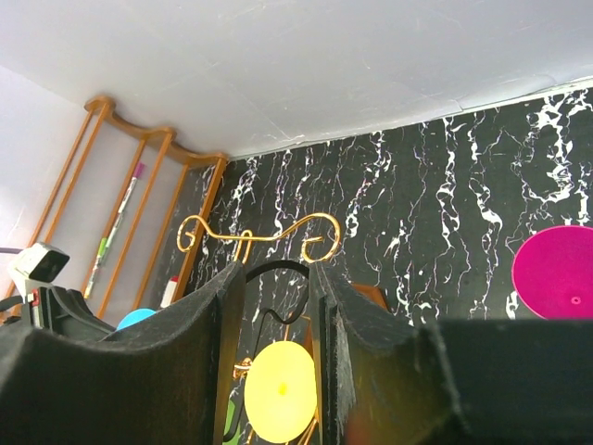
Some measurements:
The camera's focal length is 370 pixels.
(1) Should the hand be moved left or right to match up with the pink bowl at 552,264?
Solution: right
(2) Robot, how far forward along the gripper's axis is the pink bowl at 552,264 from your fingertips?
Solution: about 0.090 m
